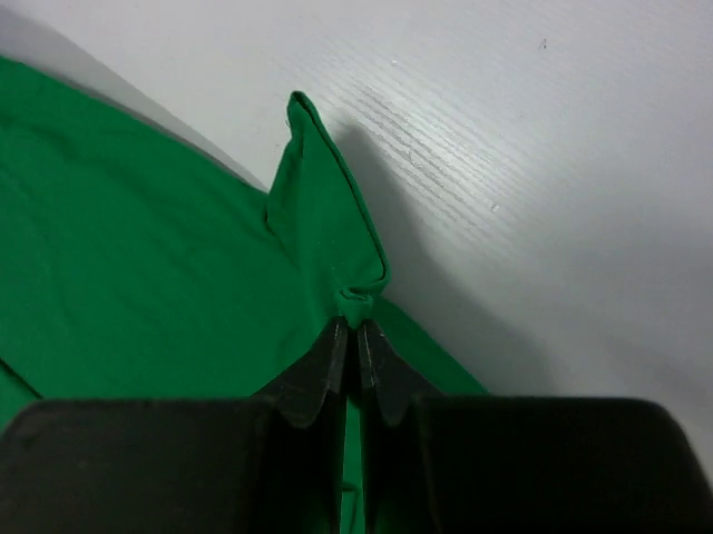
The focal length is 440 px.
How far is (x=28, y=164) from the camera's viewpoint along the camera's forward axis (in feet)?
1.12

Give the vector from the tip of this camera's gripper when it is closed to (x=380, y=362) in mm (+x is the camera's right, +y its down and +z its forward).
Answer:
(6, 1, -49)

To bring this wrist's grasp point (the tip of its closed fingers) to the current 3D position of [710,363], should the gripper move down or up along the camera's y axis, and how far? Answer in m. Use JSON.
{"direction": "down", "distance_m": 0.024}

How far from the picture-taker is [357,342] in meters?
0.12

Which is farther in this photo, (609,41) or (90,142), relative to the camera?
(90,142)

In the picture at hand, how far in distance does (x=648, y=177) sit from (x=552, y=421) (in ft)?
0.69

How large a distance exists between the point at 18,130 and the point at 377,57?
29.4 cm

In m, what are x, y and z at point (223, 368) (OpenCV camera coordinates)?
(-0.086, 0.069, 0.293)

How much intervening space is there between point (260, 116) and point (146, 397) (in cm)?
22.0

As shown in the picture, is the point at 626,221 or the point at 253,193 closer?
the point at 626,221

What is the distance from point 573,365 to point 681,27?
15.9 centimetres

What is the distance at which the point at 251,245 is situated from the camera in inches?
10.65

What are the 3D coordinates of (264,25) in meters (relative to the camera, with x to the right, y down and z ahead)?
(-0.052, -0.141, 0.256)

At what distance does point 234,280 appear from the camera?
0.28m

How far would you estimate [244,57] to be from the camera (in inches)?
10.34

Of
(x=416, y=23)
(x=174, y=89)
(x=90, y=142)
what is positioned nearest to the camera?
(x=416, y=23)

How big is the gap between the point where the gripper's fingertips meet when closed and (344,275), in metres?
0.04

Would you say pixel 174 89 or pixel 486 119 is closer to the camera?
pixel 486 119

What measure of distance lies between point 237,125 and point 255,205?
0.05 metres

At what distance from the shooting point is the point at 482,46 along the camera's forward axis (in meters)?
0.22

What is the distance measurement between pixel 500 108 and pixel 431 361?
134 mm

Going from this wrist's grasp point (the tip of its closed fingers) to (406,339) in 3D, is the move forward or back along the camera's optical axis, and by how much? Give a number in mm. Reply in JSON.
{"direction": "forward", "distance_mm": 88}

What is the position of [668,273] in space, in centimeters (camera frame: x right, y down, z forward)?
(14.4, 0.4, 19.8)

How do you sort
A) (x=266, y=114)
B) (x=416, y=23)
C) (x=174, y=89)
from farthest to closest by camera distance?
(x=174, y=89)
(x=266, y=114)
(x=416, y=23)

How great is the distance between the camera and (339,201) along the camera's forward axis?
19.7 centimetres

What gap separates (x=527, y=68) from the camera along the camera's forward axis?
0.21 meters

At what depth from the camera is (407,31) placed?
22.8 centimetres
